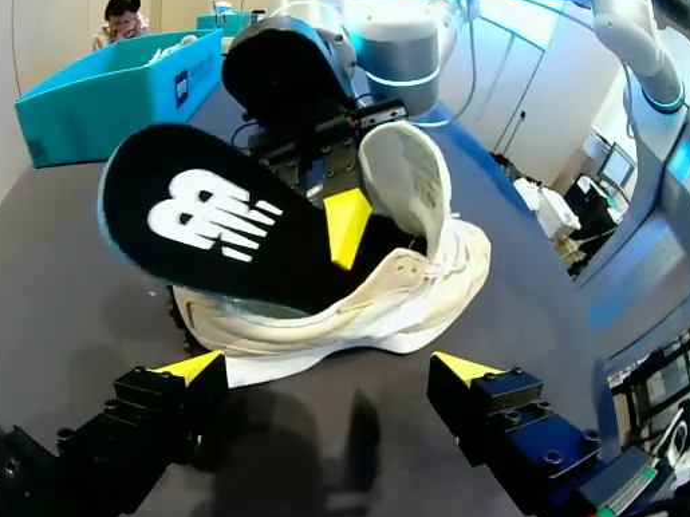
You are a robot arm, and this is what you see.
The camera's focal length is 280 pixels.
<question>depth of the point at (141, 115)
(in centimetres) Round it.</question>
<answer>about 26 centimetres</answer>
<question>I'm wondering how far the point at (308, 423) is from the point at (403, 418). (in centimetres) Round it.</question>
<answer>about 8 centimetres</answer>
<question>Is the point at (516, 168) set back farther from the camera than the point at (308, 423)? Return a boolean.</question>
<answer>true</answer>
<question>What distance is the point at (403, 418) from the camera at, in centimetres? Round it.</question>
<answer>about 20 centimetres</answer>
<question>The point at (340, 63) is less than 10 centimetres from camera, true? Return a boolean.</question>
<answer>false</answer>
